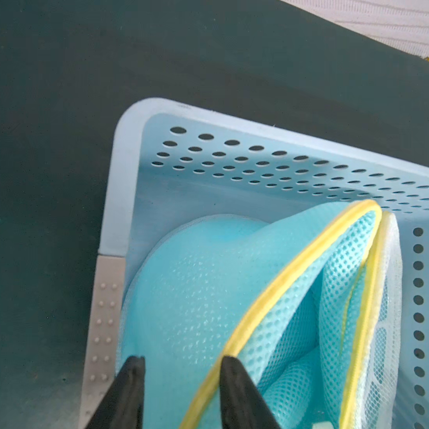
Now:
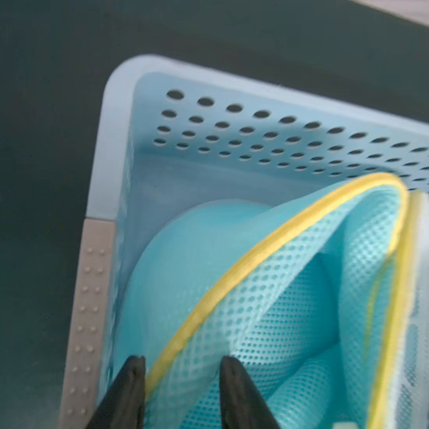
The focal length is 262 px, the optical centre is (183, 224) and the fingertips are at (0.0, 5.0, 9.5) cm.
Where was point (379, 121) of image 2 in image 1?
[361, 157]
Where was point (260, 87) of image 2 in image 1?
[258, 128]
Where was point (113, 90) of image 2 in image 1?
[123, 132]
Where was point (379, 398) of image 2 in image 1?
[349, 396]
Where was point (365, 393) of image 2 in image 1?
[339, 392]
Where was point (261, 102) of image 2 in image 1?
[257, 139]
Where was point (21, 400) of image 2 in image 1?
[21, 413]
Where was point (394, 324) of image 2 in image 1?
[363, 333]
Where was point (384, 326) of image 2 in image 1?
[354, 334]
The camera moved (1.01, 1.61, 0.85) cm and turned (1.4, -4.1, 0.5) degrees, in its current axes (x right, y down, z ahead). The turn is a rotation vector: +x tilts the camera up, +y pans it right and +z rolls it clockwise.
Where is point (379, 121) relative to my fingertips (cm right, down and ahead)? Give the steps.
Same point in image 1: (361, 157)
Lens distortion: small
Without the rotation = (361, 157) rotated by (-1.4, 4.1, -0.5) degrees = (388, 159)
Parallax in y = 159 - 121 = 38 px
Pixels from centre = 159 - 224 = -65 px
Depth = (focal length * move down - pixels from centre * move ahead) / parallax = (262 * 1.61 - (-65) * 0.85) / 38 = (421.82 - (-55.25)) / 38 = 477.07 / 38 = 12.6 cm
Right of the camera ~ 9.5 cm
Down from the camera ~ -4.6 cm
From the fingertips = (right, down, depth) - fingertips = (9.5, -4.6, 12.6) - (0.0, 5.0, 9.5) = (9.5, -9.6, 3.1) cm
If I closed now, would that point be between the fingertips? no
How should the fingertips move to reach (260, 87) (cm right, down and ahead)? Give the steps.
Same point in image 1: (258, 128)
Lens distortion: small
Without the rotation = (258, 128) rotated by (-1.4, 4.1, -0.5) degrees = (277, 132)
Parallax in y = 132 - 87 = 45 px
Pixels from centre = 132 - 224 = -92 px
Depth = (focal length * move down - pixels from centre * move ahead) / parallax = (262 * 1.61 - (-92) * 0.85) / 45 = (421.82 - (-78.2)) / 45 = 500.02 / 45 = 11.1 cm
Right of the camera ~ 3.3 cm
Down from the camera ~ -5.4 cm
From the fingertips = (right, down, depth) - fingertips = (3.3, -5.4, 11.1) - (0.0, 5.0, 9.5) = (3.3, -10.4, 1.6) cm
If I closed now, would that point be between the fingertips? no
